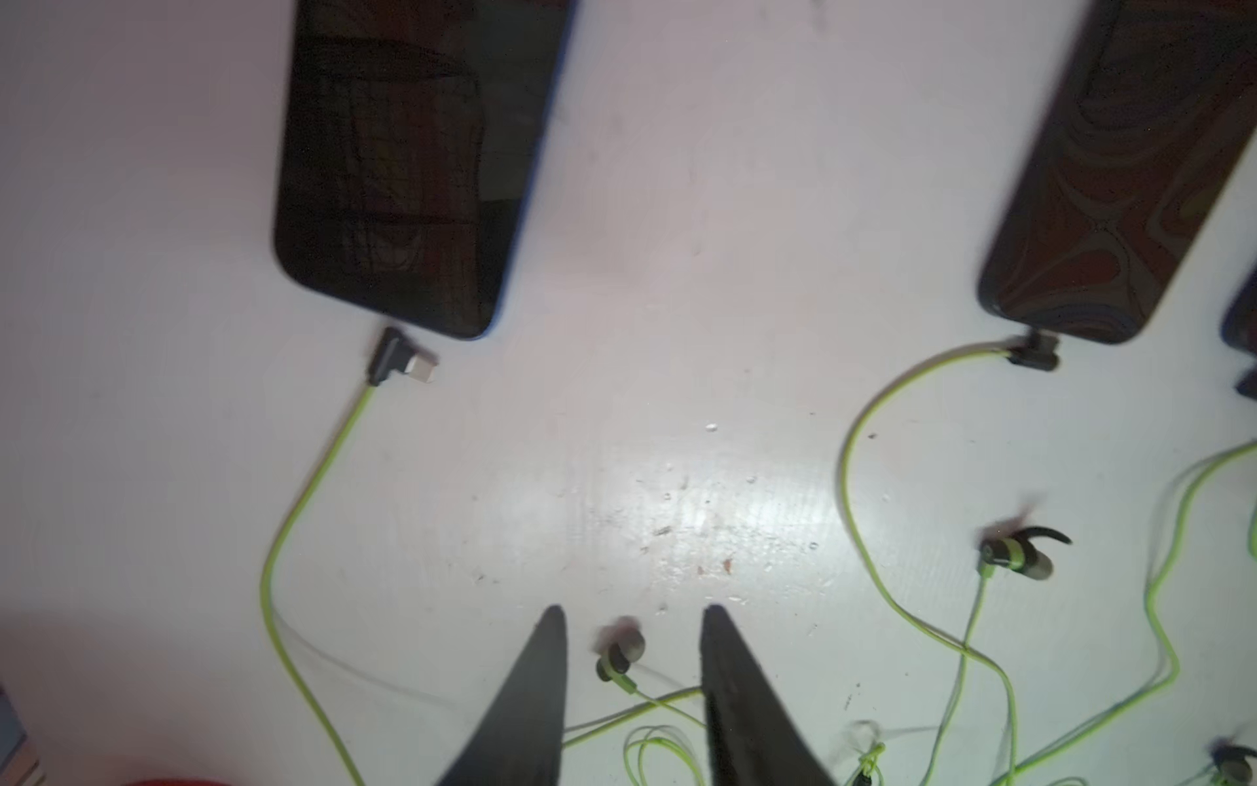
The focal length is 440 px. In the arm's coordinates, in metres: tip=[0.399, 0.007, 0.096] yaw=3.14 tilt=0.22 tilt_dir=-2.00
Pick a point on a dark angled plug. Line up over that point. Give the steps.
Dark angled plug: at (399, 355)
Going straight down, the gripper lands at: (610, 462)
Gap right in the image ≈ -0.072 m
Gap up in the image ≈ 0.043 m
Image right, in the arm's axes = (cos(yaw), sin(yaw)) = (cos(3.14), sin(3.14)) = (-1.000, 0.002)
Image up, in the arm's axes = (-sin(yaw), cos(yaw)) = (-0.002, -1.000)
Move = gap right × image right + gap up × image up = -0.072 × (-1.000, 0.002) + 0.043 × (-0.002, -1.000) = (0.072, -0.043) m
Target = tip + move = (0.399, 0.007) + (0.072, -0.043) = (0.471, -0.036) m
Length of the move = √(0.072² + (-0.043)²) = 0.084 m
Lined up already (within 0.02 m)? 0.084 ≥ 0.02, so no
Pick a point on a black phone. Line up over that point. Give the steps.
Black phone: at (421, 86)
Going straight down, the gripper lands at: (610, 462)
Gap right in the image ≈ -0.052 m
Gap up in the image ≈ 0.118 m
Image right, in the arm's axes = (cos(yaw), sin(yaw)) = (cos(3.14), sin(3.14)) = (-1.000, 0.002)
Image up, in the arm's axes = (-sin(yaw), cos(yaw)) = (-0.002, -1.000)
Move = gap right × image right + gap up × image up = -0.052 × (-1.000, 0.002) + 0.118 × (-0.002, -1.000) = (0.052, -0.118) m
Target = tip + move = (0.399, 0.007) + (0.052, -0.118) = (0.451, -0.111) m
Length of the move = √(0.052² + (-0.118)²) = 0.129 m
Lined up already (within 0.02 m)? 0.129 ≥ 0.02, so no
